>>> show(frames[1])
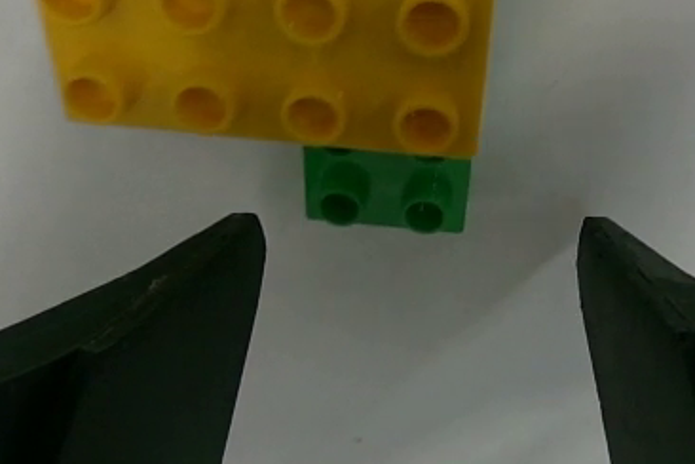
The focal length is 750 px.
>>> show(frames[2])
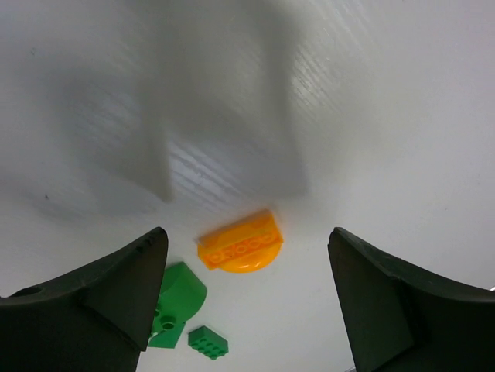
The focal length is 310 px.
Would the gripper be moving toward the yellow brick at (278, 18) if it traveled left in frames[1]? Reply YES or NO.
YES
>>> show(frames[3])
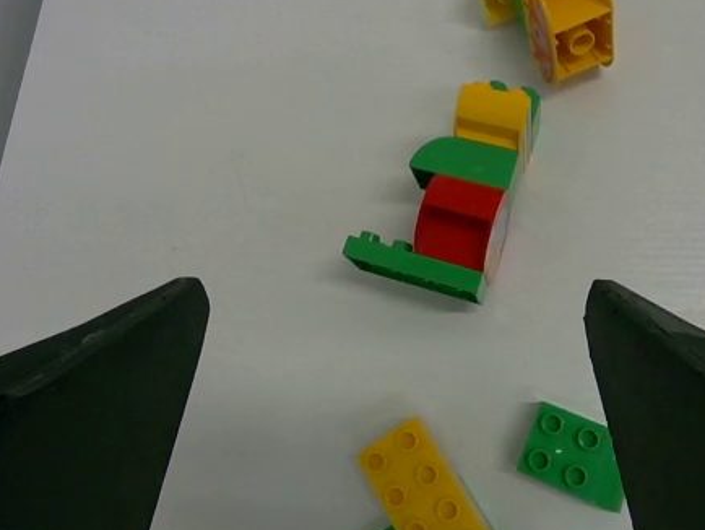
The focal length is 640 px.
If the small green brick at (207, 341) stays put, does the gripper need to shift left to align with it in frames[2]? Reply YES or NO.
YES
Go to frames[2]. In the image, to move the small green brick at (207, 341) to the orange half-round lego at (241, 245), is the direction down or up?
up
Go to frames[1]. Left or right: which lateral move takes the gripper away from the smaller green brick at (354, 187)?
right
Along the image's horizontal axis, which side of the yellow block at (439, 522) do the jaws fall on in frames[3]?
left
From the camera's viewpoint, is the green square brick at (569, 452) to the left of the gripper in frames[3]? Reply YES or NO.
NO
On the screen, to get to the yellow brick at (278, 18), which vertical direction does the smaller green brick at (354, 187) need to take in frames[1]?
up
